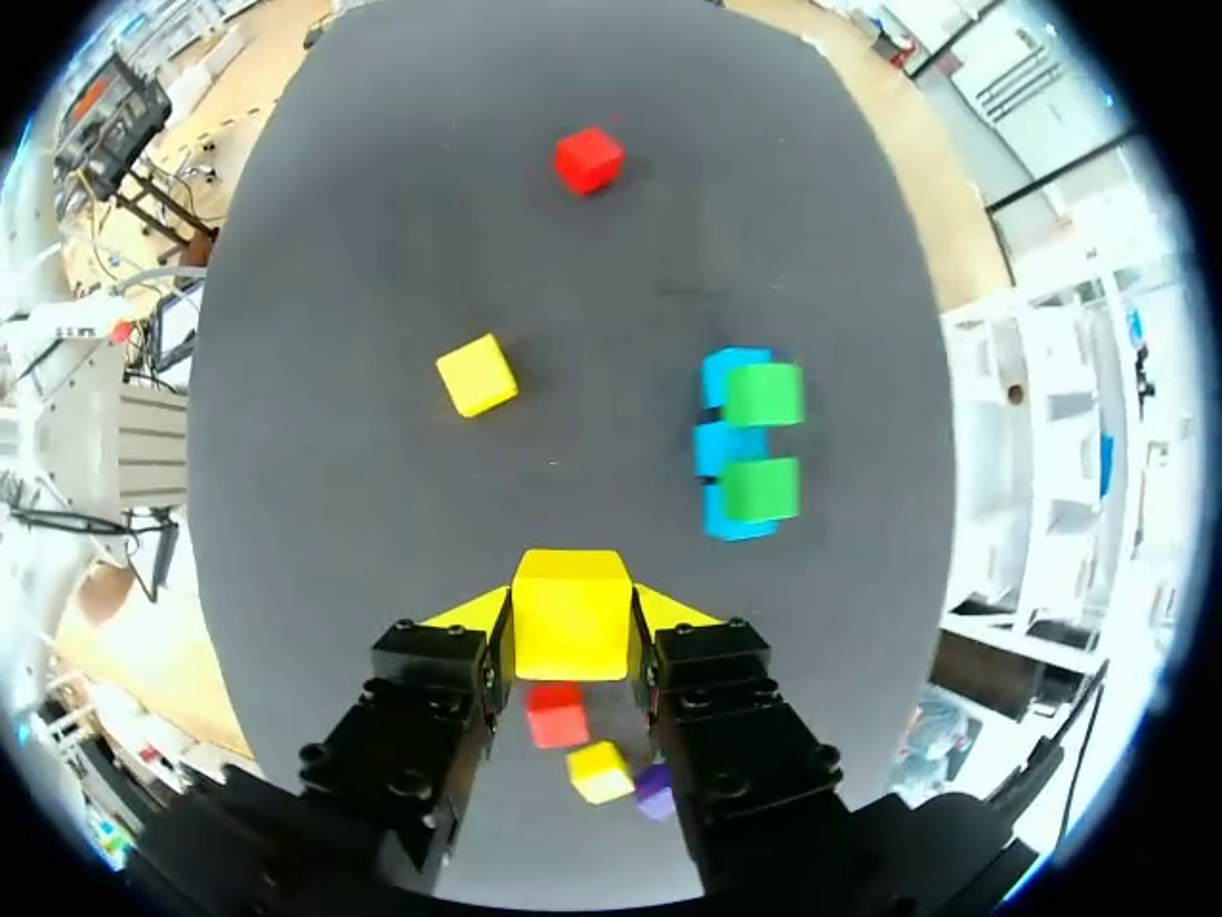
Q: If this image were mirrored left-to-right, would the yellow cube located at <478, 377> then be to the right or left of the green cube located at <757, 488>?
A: right
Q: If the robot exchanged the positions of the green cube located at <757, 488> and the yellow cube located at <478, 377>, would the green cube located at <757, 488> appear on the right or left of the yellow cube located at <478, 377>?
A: left
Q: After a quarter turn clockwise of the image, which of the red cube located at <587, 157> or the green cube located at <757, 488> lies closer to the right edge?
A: the red cube
